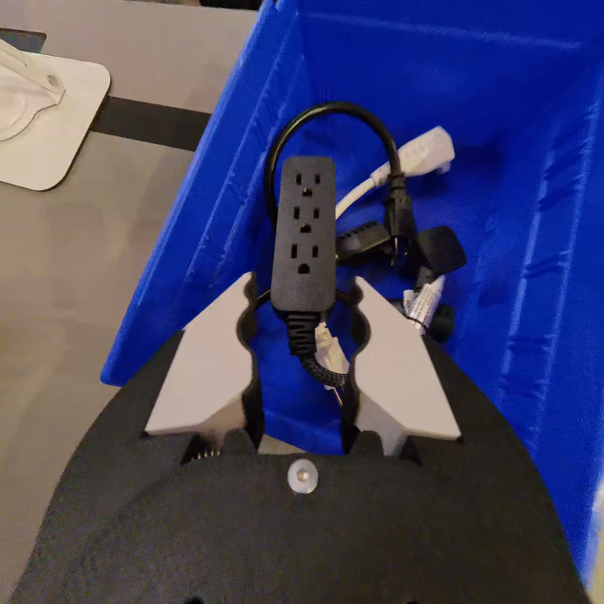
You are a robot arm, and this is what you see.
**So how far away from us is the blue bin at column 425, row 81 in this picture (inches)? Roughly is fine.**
approx. 8 in

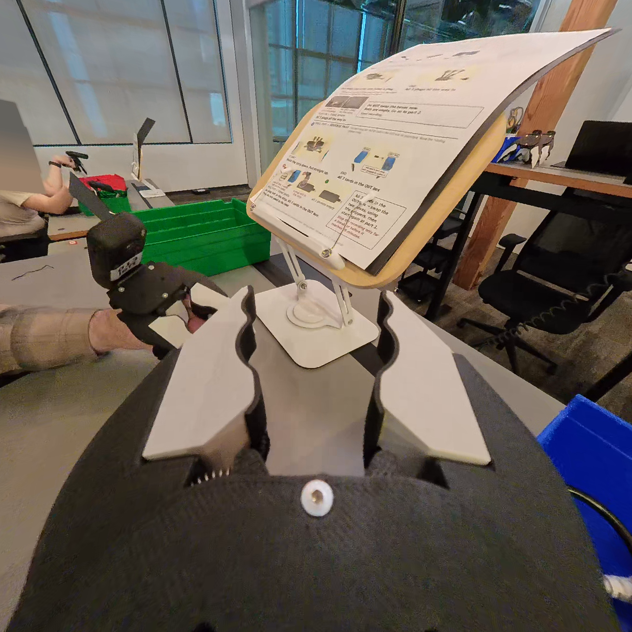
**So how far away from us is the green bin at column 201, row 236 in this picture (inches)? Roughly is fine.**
approx. 21 in

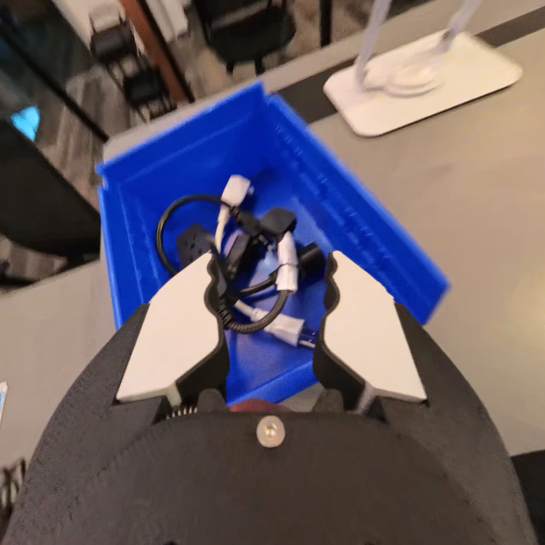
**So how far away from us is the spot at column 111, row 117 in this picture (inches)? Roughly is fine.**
approx. 95 in

